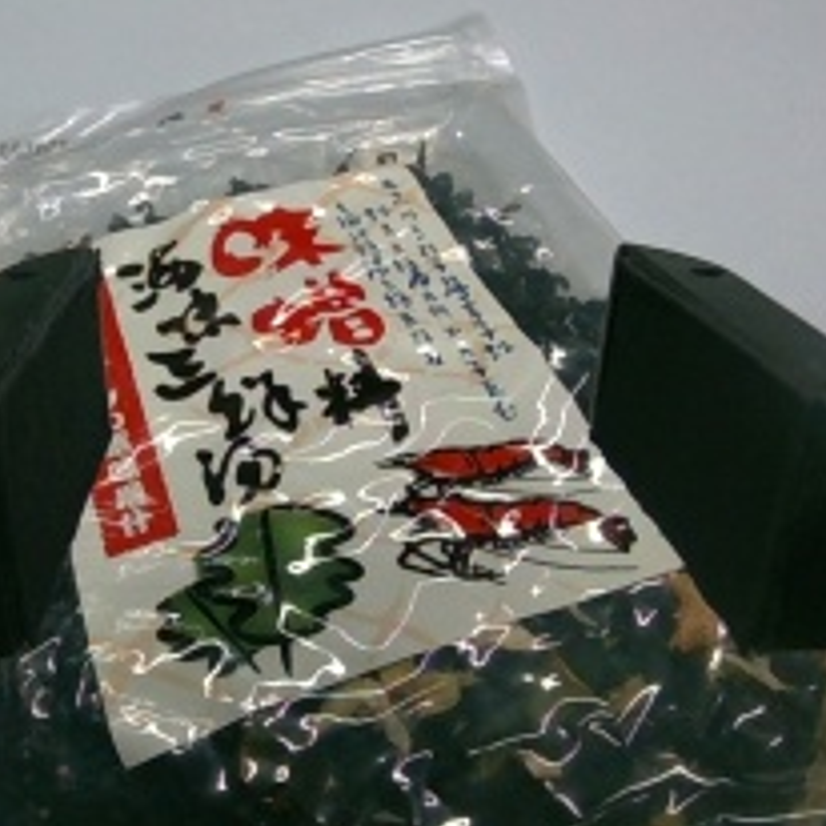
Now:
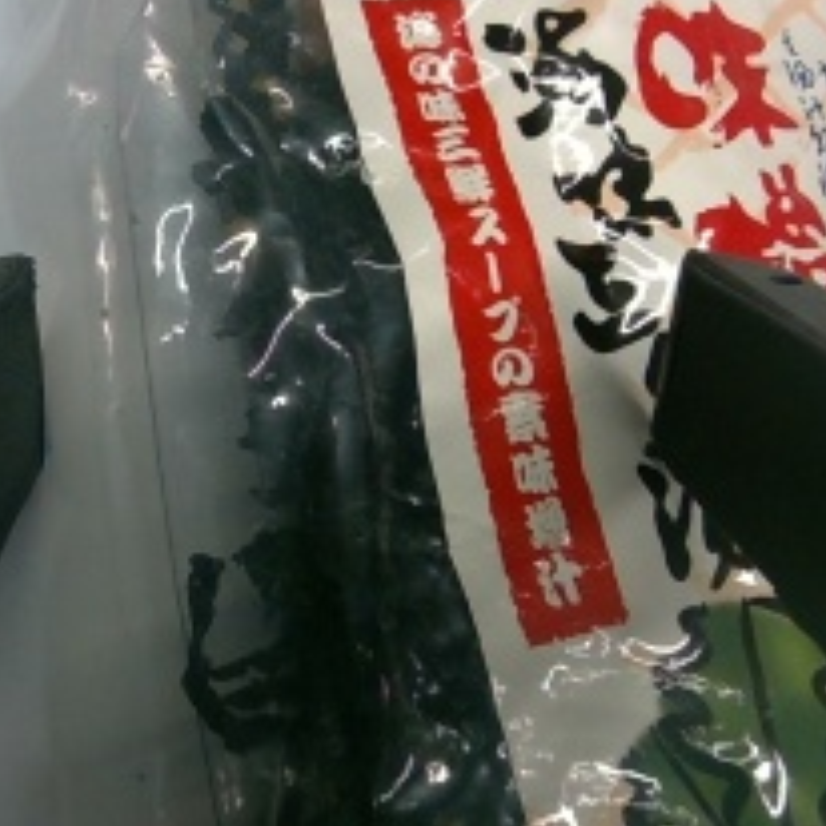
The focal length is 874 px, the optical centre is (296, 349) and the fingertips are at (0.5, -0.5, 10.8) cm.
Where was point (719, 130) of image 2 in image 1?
[273, 267]
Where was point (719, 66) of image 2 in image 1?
[277, 236]
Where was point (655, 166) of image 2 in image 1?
[221, 299]
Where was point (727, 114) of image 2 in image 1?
[280, 258]
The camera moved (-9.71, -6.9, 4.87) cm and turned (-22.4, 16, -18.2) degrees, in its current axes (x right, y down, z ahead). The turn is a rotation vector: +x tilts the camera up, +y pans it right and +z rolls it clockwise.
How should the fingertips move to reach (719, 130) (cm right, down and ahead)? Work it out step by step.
In image 1: (273, 267)
Lens distortion: small
With the camera's turn undone = (273, 267) rotated by (22.4, -16, 18.2) degrees = (96, -168)
Shift in x = 96 − 719 = -623 px
Pixels from centre = 96 − 296 = -200 px
Depth = (focal length × move right − pixels from centre × move ahead) / shift = (874 × (-9.71) − (-200) × 4.87) / (-623) = (-8486.54 − (-974)) / (-623) = -7512.54 / (-623) = 12.1 cm
Right of the camera = (x − centre x) × depth / focal length = (719 − 296) × 12.1 / 874 = 5.9 cm
Down from the camera = (y − centre y) × depth / focal length = (130 − 349) × 12.1 / 874 = -3.0 cm
From the fingertips = (right, down, depth) − fingertips = (5.9, -3.0, 12.1) − (0.5, -0.5, 10.8) = (5.4, -2.5, 1.3) cm
If I closed now, would that point be between the fingertips? no
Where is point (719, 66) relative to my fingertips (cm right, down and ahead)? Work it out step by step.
In image 1: (277, 236)
Lens distortion: small
With the camera's turn undone = (277, 236) rotated by (22.4, -16, 18.2) degrees = (111, -205)
Shift in x = 111 − 719 = -608 px
Pixels from centre = 111 − 296 = -185 px
Depth = (focal length × move right − pixels from centre × move ahead) / shift = (874 × (-9.71) − (-185) × 4.87) / (-608) = (-8486.54 − (-900.95)) / (-608) = -7585.59 / (-608) = 12.5 cm
Right of the camera = (x − centre x) × depth / focal length = (719 − 296) × 12.5 / 874 = 6.0 cm
Down from the camera = (y − centre y) × depth / focal length = (66 − 349) × 12.5 / 874 = -4.0 cm
From the fingertips = (right, down, depth) − fingertips = (6.0, -4.0, 12.5) − (0.5, -0.5, 10.8) = (5.5, -3.5, 1.7) cm
If I closed now, would that point be between the fingertips? no
